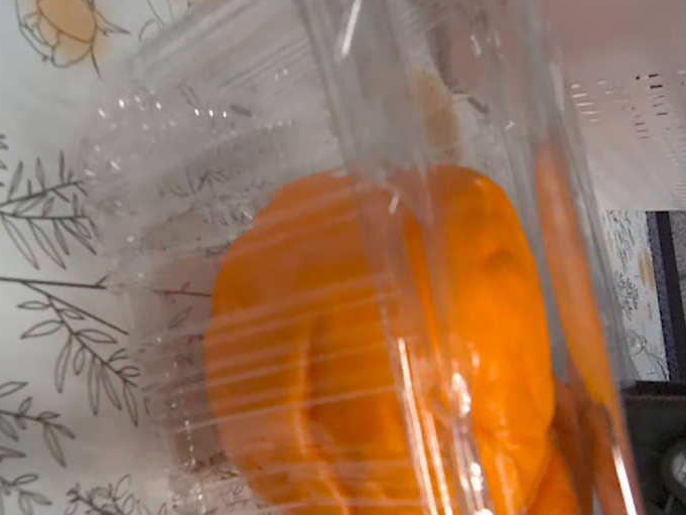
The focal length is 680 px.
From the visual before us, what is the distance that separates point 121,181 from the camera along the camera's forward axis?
14.1cm

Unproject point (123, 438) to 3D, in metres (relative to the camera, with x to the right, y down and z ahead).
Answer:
(-0.043, 0.033, 0.126)

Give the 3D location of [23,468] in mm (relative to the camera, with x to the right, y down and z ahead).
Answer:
(-54, 33, 108)

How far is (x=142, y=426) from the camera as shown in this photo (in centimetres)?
13.0

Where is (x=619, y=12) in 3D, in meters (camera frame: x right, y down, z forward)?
(0.088, -0.072, 0.239)

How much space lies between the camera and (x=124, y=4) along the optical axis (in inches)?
6.06

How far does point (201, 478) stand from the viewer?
14.0 centimetres

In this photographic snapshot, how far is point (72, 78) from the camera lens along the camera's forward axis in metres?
0.137

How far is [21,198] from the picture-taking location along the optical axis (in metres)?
0.121

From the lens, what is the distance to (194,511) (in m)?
0.136

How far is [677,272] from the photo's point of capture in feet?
2.448

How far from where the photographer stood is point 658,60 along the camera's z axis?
244 mm
